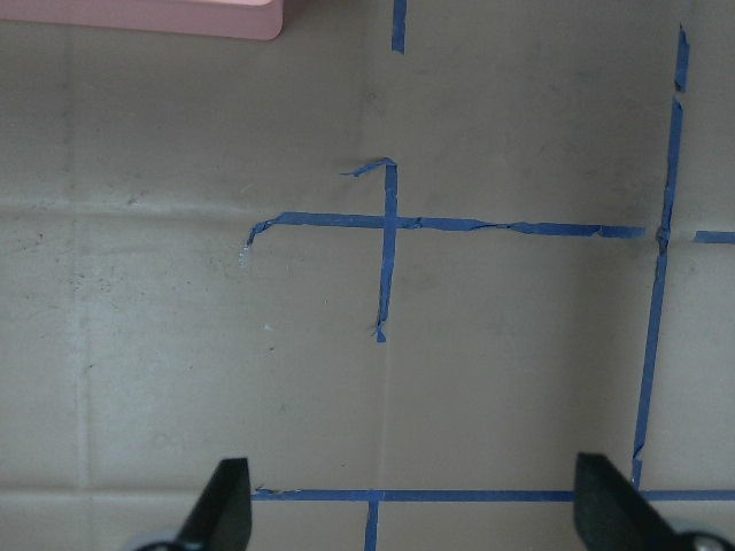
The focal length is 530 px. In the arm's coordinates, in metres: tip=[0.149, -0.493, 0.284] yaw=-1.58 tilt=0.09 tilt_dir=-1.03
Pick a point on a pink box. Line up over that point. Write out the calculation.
Pink box: pixel (256, 20)
Spot straight below the gripper: (359, 321)
Gap right in the picture ≈ -0.068 m
Gap up in the picture ≈ 0.216 m
Picture right, in the arm's axes = (cos(yaw), sin(yaw)) = (cos(-1.58), sin(-1.58)) = (-0.009, -1.000)
Picture up, in the arm's axes = (-sin(yaw), cos(yaw)) = (1.000, -0.009)
Move = gap right · picture right + gap up · picture up = -0.068 · (-0.009, -1.000) + 0.216 · (1.000, -0.009) = (0.217, 0.066) m
Goal = tip + move = (0.149, -0.493) + (0.217, 0.066) = (0.366, -0.427) m
Distance to move = √(0.217² + 0.066²) = 0.227 m
Already lined up (within 0.02 m)? 0.227 ≥ 0.02, so no
